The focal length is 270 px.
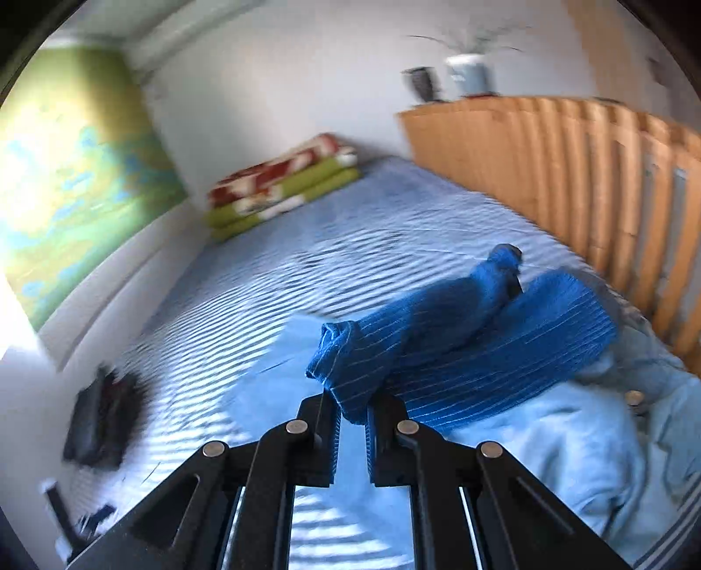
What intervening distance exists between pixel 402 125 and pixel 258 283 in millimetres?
991

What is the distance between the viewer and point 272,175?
1.23m

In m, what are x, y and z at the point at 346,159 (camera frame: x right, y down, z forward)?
(-0.028, -0.718, 1.209)

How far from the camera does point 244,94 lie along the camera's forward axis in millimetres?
1258

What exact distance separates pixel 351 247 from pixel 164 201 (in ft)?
4.51

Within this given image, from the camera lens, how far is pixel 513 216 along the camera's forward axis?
1.602ft

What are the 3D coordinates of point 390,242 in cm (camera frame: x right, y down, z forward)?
(8.6, -13.7, 58.8)

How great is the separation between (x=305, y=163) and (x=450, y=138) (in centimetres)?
78.7

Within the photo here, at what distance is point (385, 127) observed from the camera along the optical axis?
147.1cm

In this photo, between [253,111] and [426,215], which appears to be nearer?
[426,215]

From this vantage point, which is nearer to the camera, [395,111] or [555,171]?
[555,171]

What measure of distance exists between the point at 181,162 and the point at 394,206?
1.64m

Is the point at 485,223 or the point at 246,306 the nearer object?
the point at 485,223

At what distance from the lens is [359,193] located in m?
1.04

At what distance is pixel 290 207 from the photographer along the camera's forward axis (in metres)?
1.31

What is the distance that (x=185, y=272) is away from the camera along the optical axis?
1277 mm

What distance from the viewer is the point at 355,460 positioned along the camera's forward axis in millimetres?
259

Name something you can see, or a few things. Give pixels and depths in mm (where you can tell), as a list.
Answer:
- bright blue pinstriped garment (460, 347)
- light blue clothes (548, 447): 170 mm
